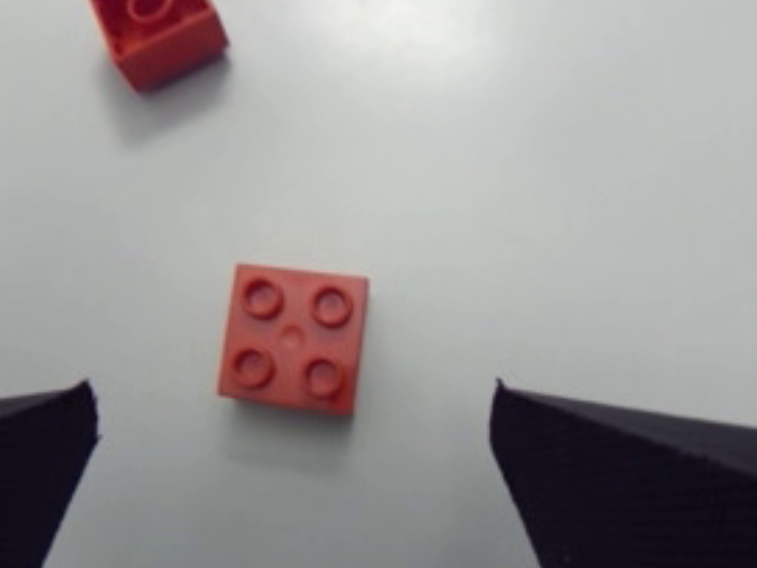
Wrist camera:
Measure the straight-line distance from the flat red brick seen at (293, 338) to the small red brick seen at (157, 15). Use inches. Roughly 3.8 inches.
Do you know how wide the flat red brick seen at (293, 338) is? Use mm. Roughly 31 millimeters.
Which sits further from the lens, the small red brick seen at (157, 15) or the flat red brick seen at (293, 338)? The small red brick.
